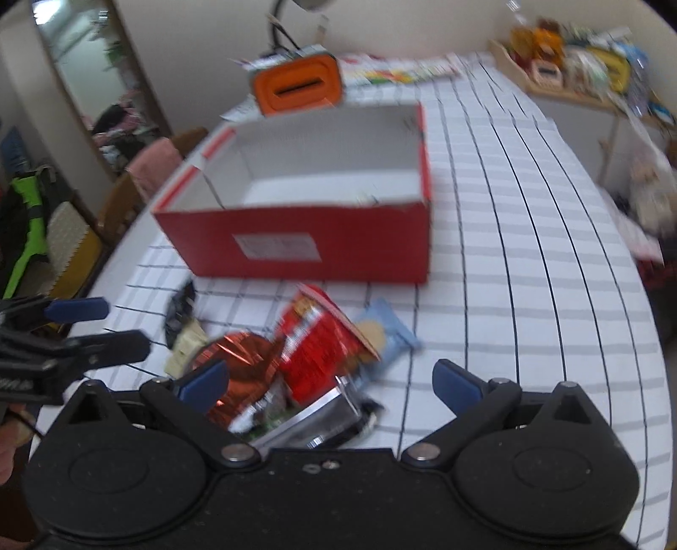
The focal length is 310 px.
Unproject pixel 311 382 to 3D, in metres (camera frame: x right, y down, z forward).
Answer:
(-0.017, 0.072, 0.231)

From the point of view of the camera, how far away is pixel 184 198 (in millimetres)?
340

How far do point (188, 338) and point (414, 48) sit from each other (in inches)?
40.58

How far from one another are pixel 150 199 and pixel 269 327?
65.8 centimetres

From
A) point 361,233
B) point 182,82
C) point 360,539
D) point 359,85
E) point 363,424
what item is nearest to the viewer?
point 360,539

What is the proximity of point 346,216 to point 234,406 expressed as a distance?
16.5cm

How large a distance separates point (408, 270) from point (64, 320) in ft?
0.951

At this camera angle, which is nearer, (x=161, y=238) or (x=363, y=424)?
(x=363, y=424)

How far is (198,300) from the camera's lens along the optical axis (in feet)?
1.165

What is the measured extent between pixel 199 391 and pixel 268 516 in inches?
2.62

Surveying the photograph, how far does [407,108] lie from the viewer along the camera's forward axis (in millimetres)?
346

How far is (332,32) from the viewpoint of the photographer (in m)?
0.776

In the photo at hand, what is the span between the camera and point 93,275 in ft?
5.029

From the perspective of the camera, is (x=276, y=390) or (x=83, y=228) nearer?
(x=276, y=390)

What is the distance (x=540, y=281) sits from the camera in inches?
10.78

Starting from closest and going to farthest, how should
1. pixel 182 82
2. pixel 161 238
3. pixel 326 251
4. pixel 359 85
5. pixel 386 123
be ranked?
1. pixel 326 251
2. pixel 386 123
3. pixel 161 238
4. pixel 359 85
5. pixel 182 82

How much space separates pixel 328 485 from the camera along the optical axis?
4.8cm

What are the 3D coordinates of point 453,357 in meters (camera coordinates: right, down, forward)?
(0.103, 0.060, 0.252)

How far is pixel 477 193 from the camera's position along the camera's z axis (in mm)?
371

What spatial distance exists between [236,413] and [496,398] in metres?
0.184

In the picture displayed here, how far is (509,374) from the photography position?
9.03 inches

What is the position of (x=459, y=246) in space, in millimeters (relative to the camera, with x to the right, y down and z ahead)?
(139, -46, 325)

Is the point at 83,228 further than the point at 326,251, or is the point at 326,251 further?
the point at 83,228
